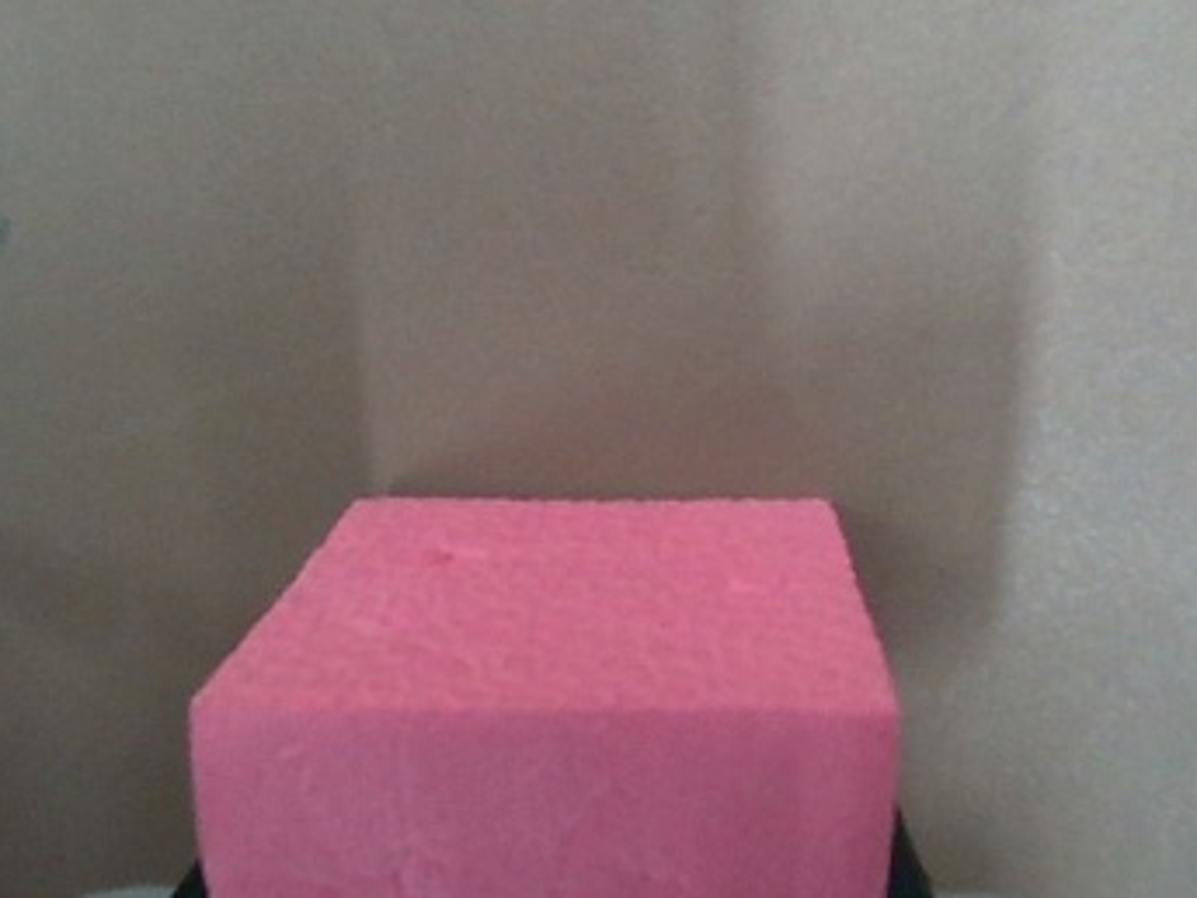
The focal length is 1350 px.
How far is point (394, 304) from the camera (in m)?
0.17
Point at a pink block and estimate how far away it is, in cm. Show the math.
Position in the image: (548, 763)
Endpoints: (203, 838), (889, 838)
Span in the image = 889 - 203 = 686 px
Actual span ≈ 5.8 cm
Depth = focal length · actual span / span in the image = 1350 · 5.8 / 686 = 11.4 cm
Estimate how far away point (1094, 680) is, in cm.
16.9
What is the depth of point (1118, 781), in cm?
17.1
